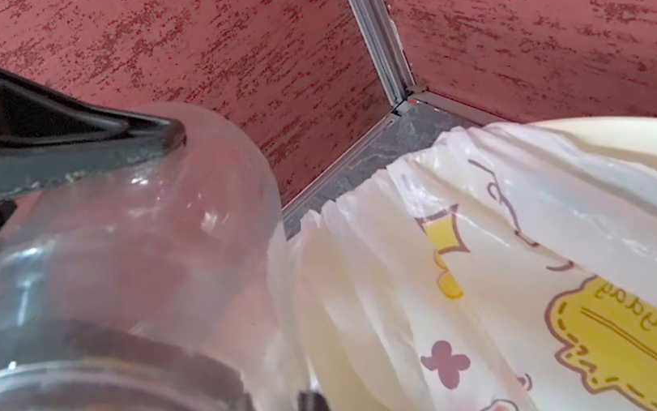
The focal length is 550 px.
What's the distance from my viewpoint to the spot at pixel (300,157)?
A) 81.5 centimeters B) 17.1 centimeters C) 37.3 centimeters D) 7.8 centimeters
A
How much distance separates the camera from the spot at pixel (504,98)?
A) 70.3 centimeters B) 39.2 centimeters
A
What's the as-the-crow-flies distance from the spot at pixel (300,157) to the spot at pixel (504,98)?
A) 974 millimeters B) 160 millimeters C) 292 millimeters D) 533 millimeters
C
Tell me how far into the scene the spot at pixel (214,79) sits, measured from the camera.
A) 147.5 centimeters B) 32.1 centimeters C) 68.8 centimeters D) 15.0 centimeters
C
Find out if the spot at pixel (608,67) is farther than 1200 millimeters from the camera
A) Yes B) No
B
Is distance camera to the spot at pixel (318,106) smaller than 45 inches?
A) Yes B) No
A
